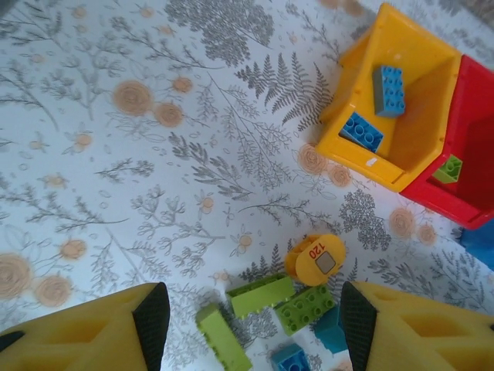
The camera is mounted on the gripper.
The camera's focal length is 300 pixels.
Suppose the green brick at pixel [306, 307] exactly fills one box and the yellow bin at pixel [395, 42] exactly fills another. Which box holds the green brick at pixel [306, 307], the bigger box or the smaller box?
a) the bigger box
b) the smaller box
b

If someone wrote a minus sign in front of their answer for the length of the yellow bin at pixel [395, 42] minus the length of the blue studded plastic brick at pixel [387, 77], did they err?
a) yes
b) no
a

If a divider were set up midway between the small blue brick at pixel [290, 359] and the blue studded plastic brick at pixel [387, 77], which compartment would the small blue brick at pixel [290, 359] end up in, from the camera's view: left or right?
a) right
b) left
b

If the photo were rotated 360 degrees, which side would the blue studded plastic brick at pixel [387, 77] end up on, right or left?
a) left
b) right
b

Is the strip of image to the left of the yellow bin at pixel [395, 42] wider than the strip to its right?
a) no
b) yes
b

